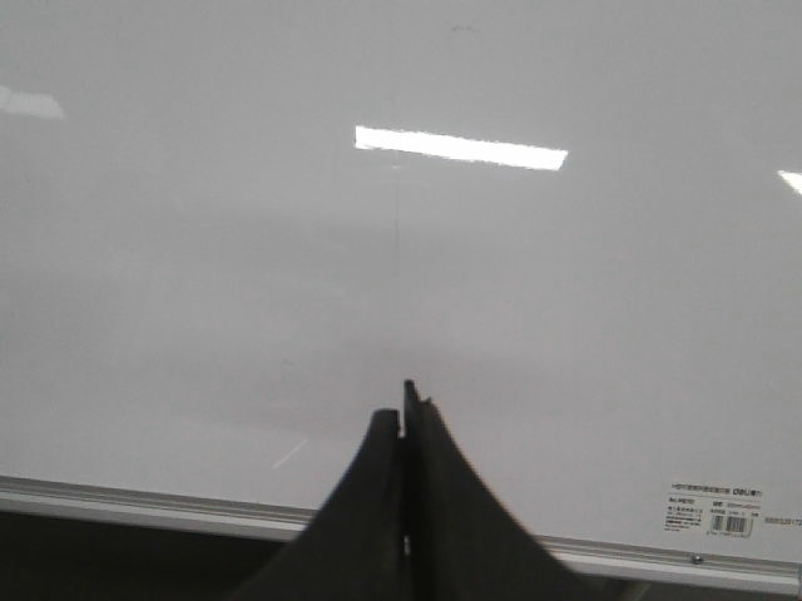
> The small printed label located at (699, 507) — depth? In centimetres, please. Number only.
32.6
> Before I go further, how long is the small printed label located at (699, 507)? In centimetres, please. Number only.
4.9
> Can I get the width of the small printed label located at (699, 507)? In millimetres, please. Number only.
27
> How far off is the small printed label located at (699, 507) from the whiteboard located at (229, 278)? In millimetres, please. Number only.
270
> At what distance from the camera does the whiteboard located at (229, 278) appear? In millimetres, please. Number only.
308
